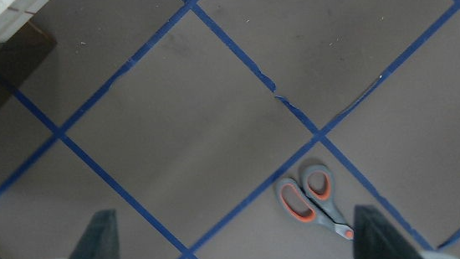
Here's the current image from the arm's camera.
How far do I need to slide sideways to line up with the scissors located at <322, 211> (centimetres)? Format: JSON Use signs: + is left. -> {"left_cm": -14.3}
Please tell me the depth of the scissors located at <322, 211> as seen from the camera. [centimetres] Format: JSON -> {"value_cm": 51.8}
